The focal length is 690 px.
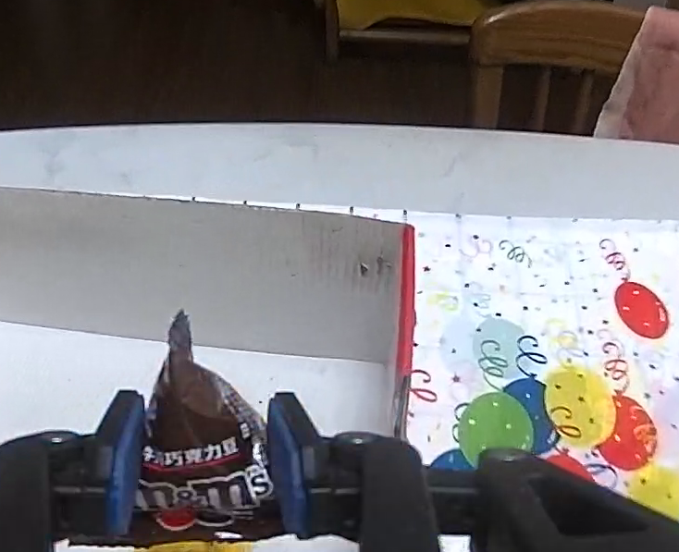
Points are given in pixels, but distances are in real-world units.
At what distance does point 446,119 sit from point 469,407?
1542 millimetres

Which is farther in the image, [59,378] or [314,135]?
[314,135]

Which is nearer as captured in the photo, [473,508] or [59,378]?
[473,508]

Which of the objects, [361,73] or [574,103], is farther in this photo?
[361,73]

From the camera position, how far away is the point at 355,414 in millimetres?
375

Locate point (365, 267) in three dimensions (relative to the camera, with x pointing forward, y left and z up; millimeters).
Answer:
(347, -13, 4)

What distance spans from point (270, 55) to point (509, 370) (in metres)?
1.852

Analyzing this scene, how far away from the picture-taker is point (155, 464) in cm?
12.6

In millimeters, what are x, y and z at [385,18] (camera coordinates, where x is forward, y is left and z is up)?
(1911, -152, 739)

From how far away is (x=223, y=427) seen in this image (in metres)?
0.130

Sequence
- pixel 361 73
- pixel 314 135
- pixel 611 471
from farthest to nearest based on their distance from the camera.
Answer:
1. pixel 361 73
2. pixel 314 135
3. pixel 611 471

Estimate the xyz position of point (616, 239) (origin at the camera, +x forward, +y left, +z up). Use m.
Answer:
(0.476, -0.204, 0.025)

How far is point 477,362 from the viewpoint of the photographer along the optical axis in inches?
15.87

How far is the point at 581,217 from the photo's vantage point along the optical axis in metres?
0.492

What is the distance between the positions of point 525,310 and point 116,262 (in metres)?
0.253

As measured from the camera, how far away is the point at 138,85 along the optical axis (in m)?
1.953

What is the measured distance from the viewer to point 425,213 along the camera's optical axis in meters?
0.491

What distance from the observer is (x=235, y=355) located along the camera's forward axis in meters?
0.398

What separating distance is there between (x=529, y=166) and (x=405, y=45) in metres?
1.641

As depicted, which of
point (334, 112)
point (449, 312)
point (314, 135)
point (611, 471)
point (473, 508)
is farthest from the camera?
point (334, 112)

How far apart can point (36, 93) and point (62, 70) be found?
0.473 feet

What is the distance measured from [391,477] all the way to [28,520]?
47 millimetres

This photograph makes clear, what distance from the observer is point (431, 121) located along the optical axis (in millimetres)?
1820
